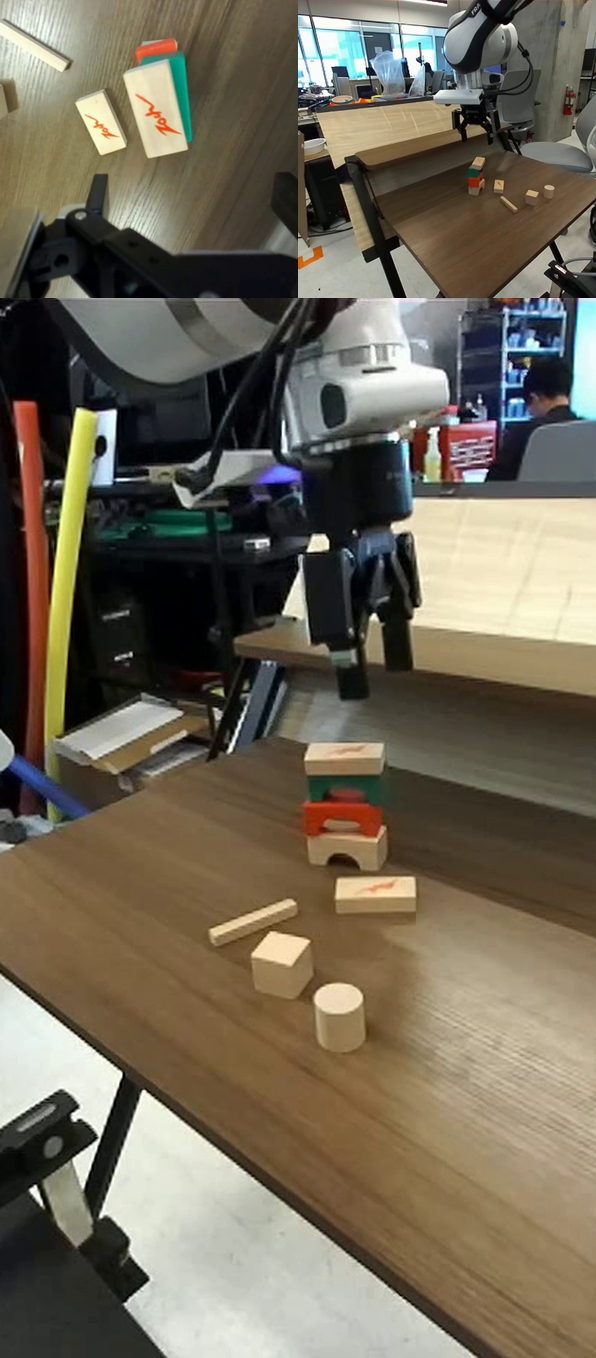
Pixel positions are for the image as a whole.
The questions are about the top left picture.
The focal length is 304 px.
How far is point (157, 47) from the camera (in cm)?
22.1
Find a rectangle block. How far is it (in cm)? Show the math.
Position in the image: (101, 122)
Edge pixels: (89, 94), (113, 151)
Apparent span = √((113 - 89)² + (151 - 94)²) = 62 px
Physical span ≈ 6.2 cm
Depth = focal length · physical span / apparent span = 304 · 6.2 / 62 = 30.4 cm
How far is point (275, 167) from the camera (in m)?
0.323
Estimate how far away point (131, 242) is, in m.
0.091
